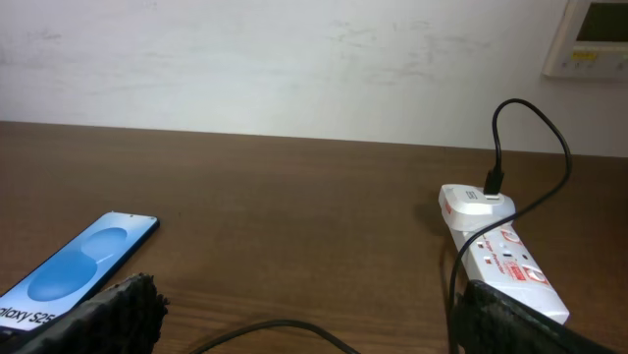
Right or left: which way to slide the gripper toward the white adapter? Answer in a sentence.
For alignment with the white adapter, the direction of travel is right.

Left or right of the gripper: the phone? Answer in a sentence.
Aligning the TCP with the phone requires a shift to the left.

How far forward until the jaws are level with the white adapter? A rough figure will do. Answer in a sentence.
Looking down the gripper's axis, the fingertips are behind the white adapter by 18 cm.

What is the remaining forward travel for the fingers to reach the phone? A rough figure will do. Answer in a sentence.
The along-axis distance from the fingertips to the phone works out to 16 cm.

